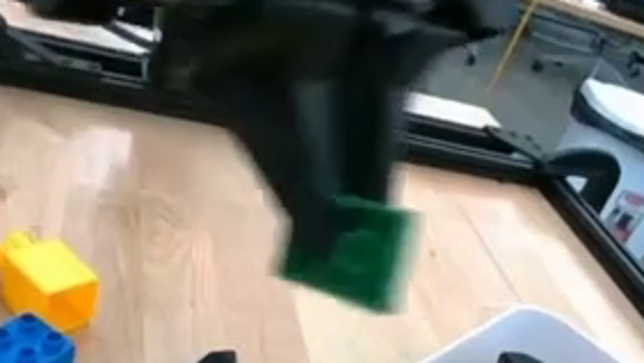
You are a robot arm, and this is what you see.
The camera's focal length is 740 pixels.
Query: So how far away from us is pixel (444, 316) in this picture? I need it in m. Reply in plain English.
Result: Close to 0.495m.
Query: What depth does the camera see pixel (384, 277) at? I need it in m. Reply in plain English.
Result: I'd estimate 0.201m.
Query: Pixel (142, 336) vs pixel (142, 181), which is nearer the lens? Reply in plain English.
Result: Pixel (142, 336), I think.
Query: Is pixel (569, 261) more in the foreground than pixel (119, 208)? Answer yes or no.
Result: no
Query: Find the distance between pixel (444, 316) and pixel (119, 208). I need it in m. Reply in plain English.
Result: It comes to 0.227m.
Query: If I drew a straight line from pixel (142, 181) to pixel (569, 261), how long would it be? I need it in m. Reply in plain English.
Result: I get 0.358m.
